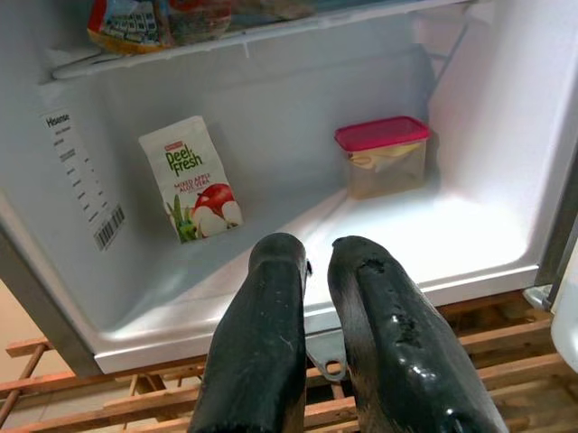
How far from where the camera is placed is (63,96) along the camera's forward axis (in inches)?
12.28

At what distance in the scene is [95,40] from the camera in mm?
314

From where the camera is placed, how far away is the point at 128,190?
39.8cm

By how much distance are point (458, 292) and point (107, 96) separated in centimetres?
38.9

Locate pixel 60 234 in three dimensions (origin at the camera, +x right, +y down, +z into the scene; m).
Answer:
(-0.173, 0.018, 0.278)

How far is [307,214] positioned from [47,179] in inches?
9.68

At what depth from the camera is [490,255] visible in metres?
0.307

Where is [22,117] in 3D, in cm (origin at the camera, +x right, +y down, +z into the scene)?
(-19.0, -6.8, 26.1)

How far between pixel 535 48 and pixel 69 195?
0.361m

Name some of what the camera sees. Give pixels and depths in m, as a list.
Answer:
- red lid [382, 133]: 0.417 m
- juice carton [194, 176]: 0.390 m
- packet [136, 22]: 0.309 m

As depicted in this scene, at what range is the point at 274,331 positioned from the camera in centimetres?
6.1

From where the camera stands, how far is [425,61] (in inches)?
15.44

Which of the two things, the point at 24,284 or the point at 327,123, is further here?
the point at 327,123

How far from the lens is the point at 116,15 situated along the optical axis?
0.305 meters

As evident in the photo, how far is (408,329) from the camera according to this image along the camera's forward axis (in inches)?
2.38

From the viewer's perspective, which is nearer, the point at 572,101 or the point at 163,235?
the point at 572,101

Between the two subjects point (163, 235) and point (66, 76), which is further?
point (163, 235)

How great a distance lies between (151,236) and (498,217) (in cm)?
34.7
